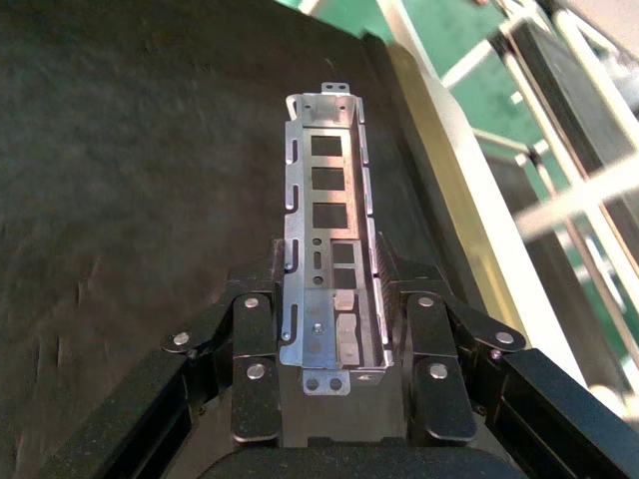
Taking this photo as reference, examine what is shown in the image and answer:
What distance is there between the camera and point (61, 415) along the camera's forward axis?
152mm

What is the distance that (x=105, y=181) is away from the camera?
0.197 meters

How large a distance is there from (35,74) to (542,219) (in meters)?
0.545

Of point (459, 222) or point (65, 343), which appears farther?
point (459, 222)

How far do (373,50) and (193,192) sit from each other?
0.239 metres

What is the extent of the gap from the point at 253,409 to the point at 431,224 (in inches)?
10.52

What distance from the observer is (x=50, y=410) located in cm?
15.0

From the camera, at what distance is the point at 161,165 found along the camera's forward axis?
0.219m

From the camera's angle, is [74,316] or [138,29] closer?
[74,316]

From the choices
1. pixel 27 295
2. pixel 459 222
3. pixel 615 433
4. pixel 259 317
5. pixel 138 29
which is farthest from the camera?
pixel 459 222

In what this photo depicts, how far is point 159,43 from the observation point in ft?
0.808

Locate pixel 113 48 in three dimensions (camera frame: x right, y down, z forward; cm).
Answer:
(-10.9, -10.1, 22.6)

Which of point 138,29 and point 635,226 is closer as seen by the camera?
point 138,29

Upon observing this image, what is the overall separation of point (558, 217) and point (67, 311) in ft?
1.783

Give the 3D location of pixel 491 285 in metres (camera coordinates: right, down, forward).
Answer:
(0.123, 0.033, 0.315)

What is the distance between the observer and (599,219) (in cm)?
75.9

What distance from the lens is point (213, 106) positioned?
0.253 meters

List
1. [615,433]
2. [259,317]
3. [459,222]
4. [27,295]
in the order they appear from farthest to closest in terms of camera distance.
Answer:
1. [459,222]
2. [27,295]
3. [259,317]
4. [615,433]

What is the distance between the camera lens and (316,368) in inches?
5.42

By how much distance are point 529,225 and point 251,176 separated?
1.431 ft

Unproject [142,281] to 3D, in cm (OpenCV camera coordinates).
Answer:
(-7.9, 1.9, 18.9)

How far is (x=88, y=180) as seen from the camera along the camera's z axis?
0.193 meters

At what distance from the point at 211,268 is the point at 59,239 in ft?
0.222
